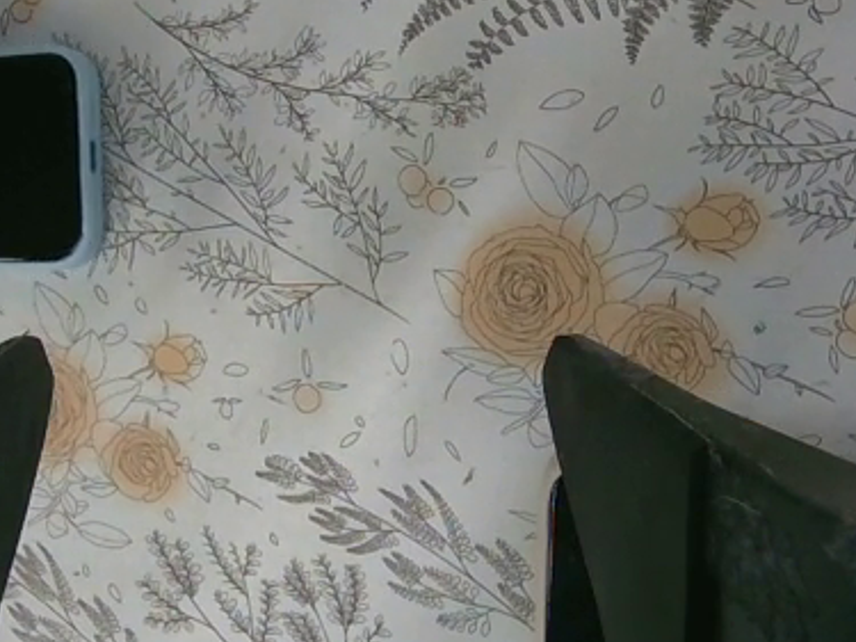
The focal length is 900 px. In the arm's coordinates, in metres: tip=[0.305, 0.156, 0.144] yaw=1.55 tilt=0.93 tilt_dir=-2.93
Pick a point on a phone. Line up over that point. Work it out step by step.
Phone: pixel (5, 122)
Going straight down, the gripper lands at: (423, 317)
Offset right in the picture ≈ -0.139 m
Offset up in the picture ≈ 0.065 m
Picture right, in the arm's axes = (cos(yaw), sin(yaw)) = (cos(1.55), sin(1.55)) = (0.021, 1.000)
Picture up, in the arm's axes = (-sin(yaw), cos(yaw)) = (-1.000, 0.021)
Move = offset right × picture right + offset up × picture up = -0.139 × (0.021, 1.000) + 0.065 × (-1.000, 0.021) = (-0.068, -0.138) m
Target = tip + move = (0.305, 0.156) + (-0.068, -0.138) = (0.237, 0.018) m
Distance to move = √((-0.068)² + (-0.138)²) = 0.154 m
Lined up before the move (within 0.02 m)? 0.154 ≥ 0.02, so no
